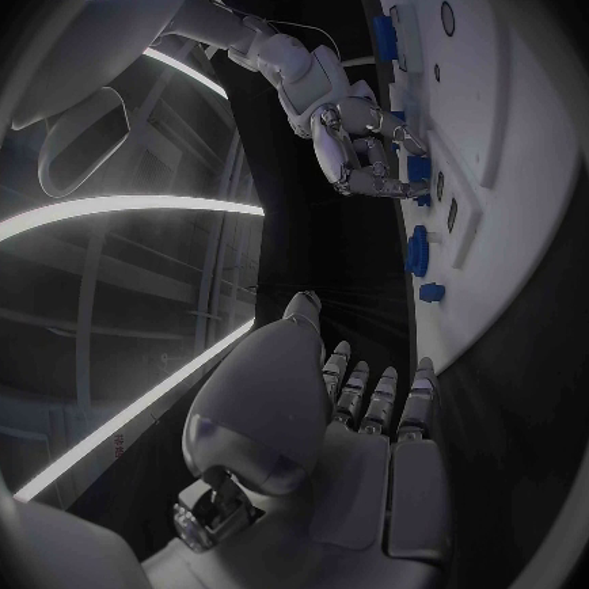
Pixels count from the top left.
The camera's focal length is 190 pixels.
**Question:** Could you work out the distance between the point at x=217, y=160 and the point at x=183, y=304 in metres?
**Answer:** I get 1.84 meters.

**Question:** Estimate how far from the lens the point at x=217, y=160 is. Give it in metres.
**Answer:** Around 2.51 meters.

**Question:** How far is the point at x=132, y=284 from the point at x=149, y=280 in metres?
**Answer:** I'd say 0.20 meters.

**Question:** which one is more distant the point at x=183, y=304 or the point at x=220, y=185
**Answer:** That's the point at x=220, y=185.

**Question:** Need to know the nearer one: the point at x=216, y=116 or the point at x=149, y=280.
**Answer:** The point at x=149, y=280, by the look of it.

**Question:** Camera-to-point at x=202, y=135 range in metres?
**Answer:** Depth: 2.16 meters.

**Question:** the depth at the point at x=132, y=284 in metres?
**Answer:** Looks like 1.47 meters.

